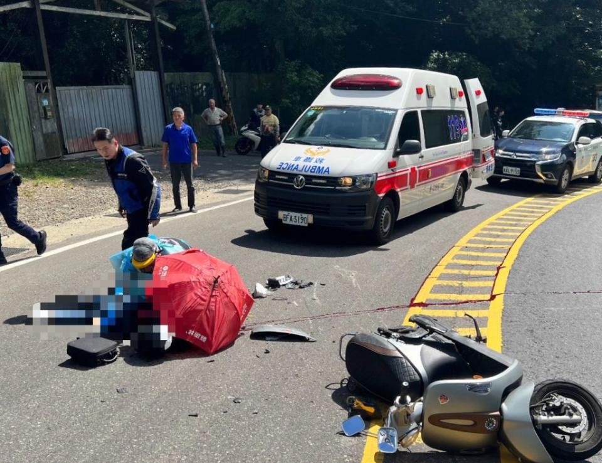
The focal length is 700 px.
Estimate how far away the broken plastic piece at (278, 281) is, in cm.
769.5
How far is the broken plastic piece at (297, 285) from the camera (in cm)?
777.9
